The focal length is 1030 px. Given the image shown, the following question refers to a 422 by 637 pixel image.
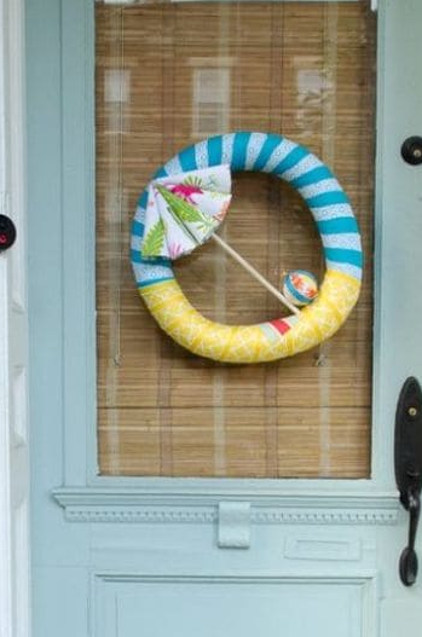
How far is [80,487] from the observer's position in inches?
106

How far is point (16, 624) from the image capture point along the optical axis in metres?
2.50

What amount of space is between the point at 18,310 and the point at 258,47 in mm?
918

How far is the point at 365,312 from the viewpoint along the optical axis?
272 centimetres

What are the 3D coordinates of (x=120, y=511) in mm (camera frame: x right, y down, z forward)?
(-241, 512, 2697)

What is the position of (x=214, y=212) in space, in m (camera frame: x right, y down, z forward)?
(0.01, -0.26, 2.60)

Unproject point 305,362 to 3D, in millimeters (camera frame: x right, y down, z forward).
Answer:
(248, 116, 2722)

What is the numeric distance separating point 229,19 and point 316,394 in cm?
99

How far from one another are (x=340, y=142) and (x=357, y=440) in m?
0.78

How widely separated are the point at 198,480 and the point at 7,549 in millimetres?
543

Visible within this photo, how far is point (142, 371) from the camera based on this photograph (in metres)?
2.73

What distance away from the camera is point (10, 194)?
2561 millimetres

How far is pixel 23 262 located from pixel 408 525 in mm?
1204

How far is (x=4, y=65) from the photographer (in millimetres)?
2503

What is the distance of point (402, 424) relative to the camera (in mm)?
2664

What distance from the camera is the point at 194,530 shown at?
8.84ft

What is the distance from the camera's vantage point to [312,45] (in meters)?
2.76

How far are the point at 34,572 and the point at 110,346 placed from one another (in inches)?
25.1
